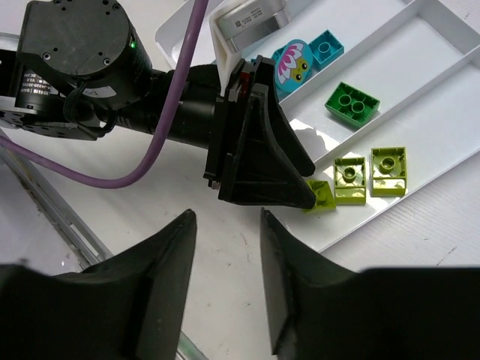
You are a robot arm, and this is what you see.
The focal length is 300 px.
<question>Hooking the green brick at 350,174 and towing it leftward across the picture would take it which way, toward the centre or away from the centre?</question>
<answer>toward the centre</answer>
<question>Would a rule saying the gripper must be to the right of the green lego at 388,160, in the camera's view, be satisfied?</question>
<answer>no</answer>
